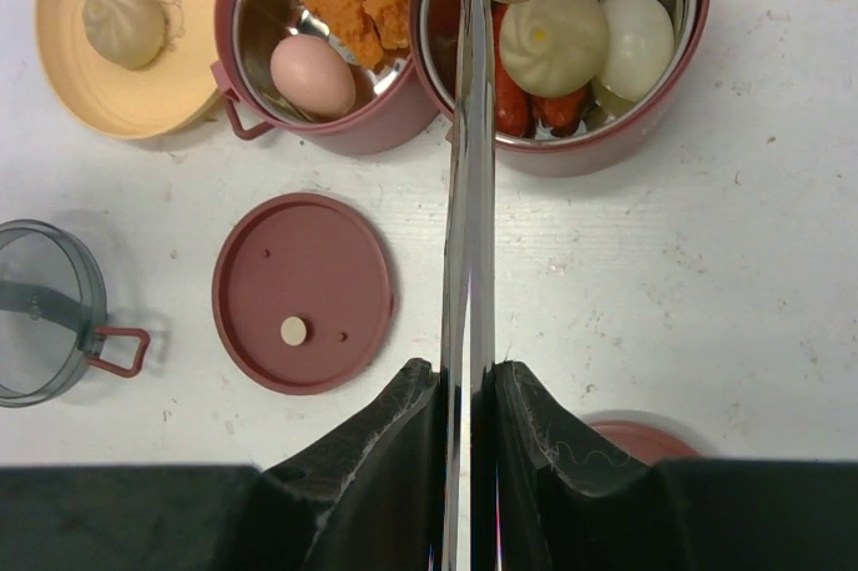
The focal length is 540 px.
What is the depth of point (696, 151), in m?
0.330
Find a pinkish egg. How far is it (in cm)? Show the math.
Position in the image: (312, 75)
Edges: (289, 101), (337, 53)
Size in pixels = sqrt((337 - 289)^2 + (101 - 53)^2) = 68 px
Real size: about 4.5 cm
Depth = focal length * real size / size in pixels = 540 * 4.5 / 68 = 35.7 cm
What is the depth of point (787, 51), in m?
0.315
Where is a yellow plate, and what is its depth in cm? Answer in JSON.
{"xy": [131, 105], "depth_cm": 42.9}
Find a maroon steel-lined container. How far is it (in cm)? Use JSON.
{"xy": [384, 124], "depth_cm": 33.8}
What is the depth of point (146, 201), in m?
0.436
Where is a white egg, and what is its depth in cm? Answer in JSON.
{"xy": [642, 74], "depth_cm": 29.4}
